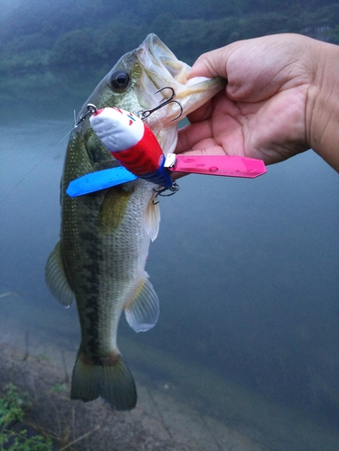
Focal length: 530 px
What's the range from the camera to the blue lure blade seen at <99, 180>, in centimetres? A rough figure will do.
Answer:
41
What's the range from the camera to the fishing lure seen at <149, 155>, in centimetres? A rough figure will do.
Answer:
35
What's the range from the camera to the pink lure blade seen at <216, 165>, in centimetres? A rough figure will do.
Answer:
38
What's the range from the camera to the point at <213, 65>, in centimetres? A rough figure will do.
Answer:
47
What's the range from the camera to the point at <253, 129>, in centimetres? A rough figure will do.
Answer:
48
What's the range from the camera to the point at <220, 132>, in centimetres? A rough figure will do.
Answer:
51
